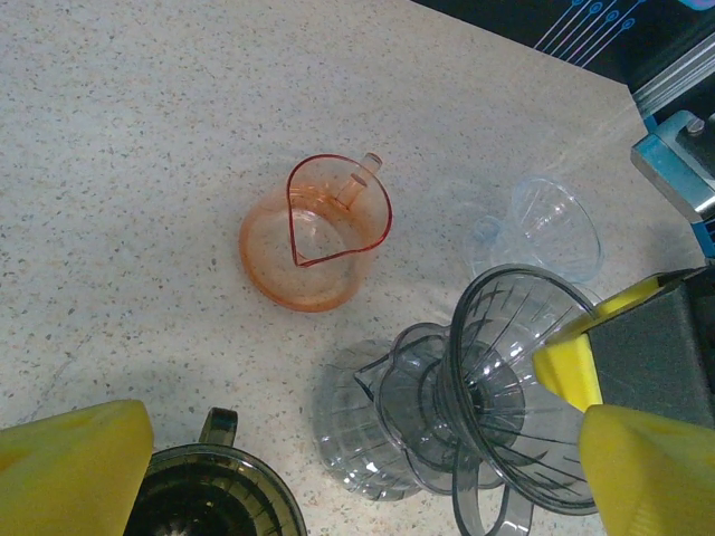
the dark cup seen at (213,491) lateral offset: Left: 7.5 cm
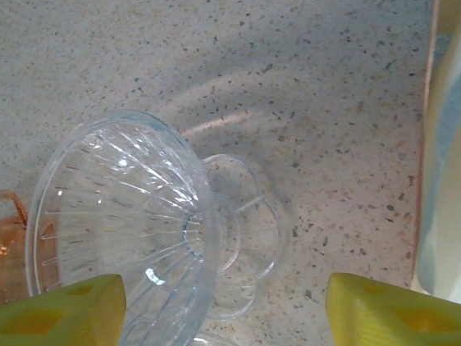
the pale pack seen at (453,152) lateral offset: Right: 10.1 cm
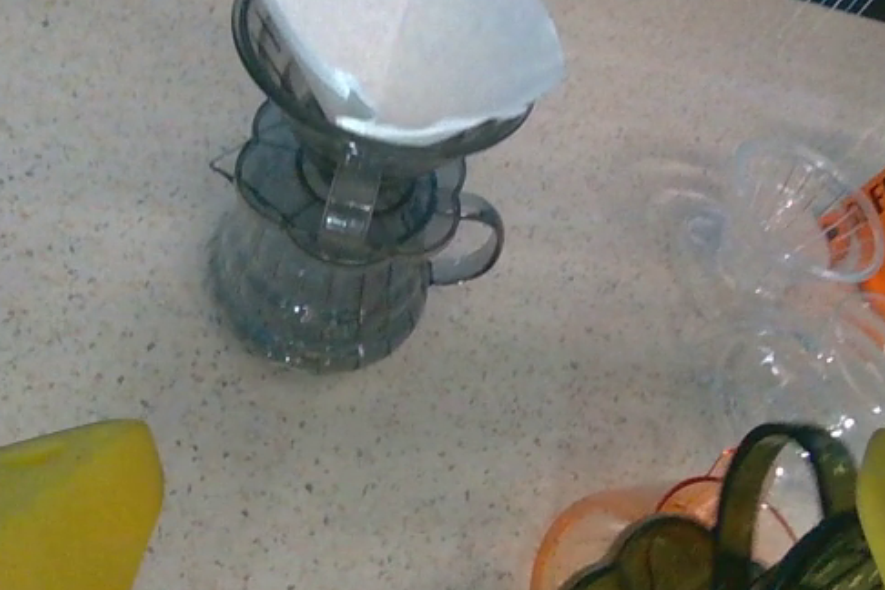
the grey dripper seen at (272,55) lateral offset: Left: 7.2 cm
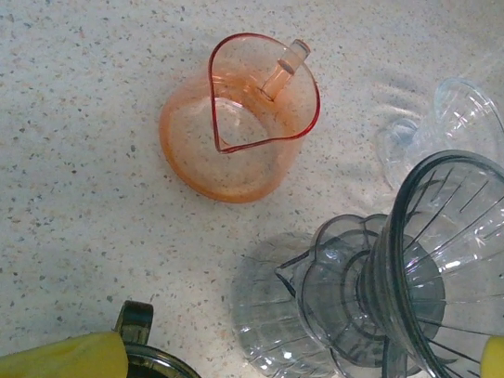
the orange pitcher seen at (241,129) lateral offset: Left: 5.2 cm
